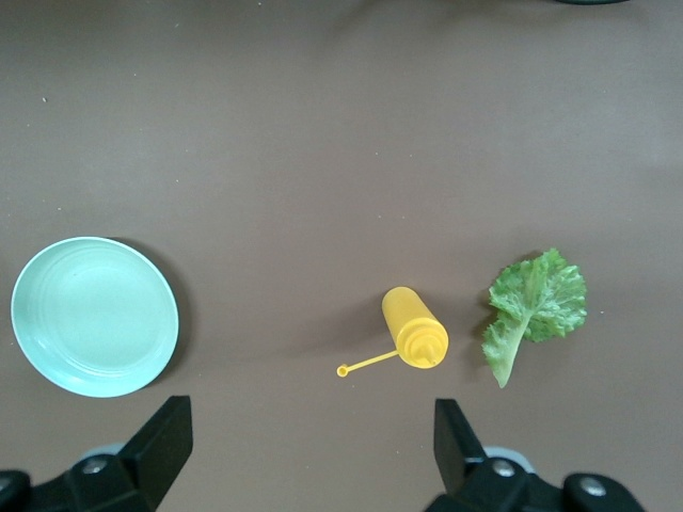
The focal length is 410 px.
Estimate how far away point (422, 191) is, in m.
0.497
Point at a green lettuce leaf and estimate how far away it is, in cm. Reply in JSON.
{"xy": [534, 304], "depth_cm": 49.7}
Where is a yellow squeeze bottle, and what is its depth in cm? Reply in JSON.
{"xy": [415, 328], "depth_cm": 37.8}
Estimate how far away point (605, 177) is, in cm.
49.6
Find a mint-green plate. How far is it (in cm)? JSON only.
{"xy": [94, 316], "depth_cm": 51.1}
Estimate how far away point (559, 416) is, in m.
0.539
